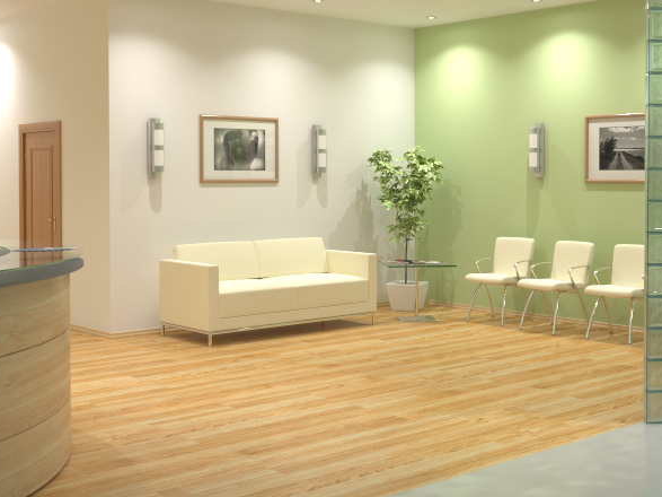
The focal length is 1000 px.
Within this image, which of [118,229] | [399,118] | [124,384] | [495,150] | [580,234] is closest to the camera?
[124,384]

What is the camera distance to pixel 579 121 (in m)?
10.3

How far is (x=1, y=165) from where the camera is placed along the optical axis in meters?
11.6

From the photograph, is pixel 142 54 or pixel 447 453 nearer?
pixel 447 453

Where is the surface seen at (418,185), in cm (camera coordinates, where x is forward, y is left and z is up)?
(1175, -104, 74)

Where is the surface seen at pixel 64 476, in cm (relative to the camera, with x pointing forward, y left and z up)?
(532, 138, -118)

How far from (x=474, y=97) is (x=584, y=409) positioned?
5493 mm

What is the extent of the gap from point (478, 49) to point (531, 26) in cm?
78

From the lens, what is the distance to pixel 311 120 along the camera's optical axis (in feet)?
36.5

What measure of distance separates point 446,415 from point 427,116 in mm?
6063

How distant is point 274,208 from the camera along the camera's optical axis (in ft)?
35.7

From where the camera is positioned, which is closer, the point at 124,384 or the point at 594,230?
the point at 124,384

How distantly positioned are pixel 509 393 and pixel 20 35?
22.8 feet

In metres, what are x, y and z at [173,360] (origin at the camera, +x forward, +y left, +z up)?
(8.53, 1.33, -0.94)

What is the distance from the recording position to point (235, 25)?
10.4 metres

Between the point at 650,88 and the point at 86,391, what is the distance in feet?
14.6

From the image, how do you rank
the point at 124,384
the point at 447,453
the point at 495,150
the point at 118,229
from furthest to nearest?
1. the point at 495,150
2. the point at 118,229
3. the point at 124,384
4. the point at 447,453

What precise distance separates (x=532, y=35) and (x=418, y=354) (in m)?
4.03

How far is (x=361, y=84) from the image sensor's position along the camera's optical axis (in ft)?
38.0

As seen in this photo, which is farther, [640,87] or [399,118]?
[399,118]

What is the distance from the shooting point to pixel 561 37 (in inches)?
411

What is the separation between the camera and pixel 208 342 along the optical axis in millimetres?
9430

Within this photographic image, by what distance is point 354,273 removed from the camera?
10.6 metres
